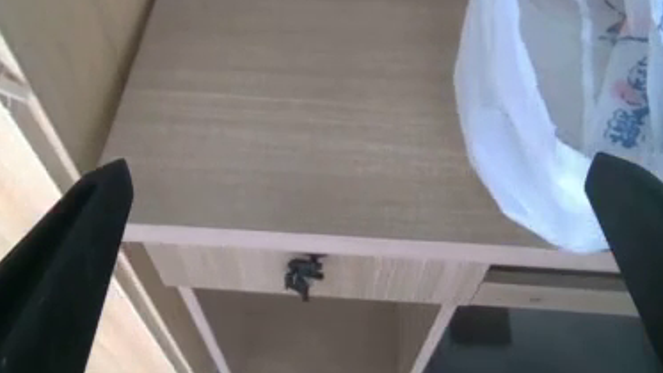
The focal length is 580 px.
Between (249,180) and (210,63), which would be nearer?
(249,180)

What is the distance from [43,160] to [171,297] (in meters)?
0.36

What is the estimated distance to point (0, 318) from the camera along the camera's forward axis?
8.6 cm

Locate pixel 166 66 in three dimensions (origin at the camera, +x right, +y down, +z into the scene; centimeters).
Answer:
(-15.1, -10.8, 53.5)

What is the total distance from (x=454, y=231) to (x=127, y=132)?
0.28 metres

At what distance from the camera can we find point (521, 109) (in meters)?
0.39

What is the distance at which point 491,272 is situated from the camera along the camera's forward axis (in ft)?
1.76

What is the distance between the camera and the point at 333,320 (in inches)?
40.65

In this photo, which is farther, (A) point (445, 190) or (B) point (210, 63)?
(B) point (210, 63)

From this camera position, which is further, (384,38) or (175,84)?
(384,38)

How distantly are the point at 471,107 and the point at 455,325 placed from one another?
811mm

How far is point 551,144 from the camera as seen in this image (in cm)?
36.6

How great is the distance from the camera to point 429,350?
744mm

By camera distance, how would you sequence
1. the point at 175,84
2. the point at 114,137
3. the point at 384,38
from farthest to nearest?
the point at 384,38 > the point at 175,84 > the point at 114,137

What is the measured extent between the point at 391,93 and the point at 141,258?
0.33 m

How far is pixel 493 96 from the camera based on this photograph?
16.32 inches

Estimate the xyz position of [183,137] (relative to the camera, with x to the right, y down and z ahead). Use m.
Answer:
(-0.123, -0.040, 0.489)

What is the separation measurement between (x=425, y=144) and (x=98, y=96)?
0.28 meters

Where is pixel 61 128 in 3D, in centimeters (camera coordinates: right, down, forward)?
(-20.6, -4.4, 44.2)

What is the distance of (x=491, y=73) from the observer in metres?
0.42

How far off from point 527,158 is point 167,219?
259 mm

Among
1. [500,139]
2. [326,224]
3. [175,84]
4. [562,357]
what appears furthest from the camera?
[562,357]

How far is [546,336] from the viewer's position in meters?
1.16
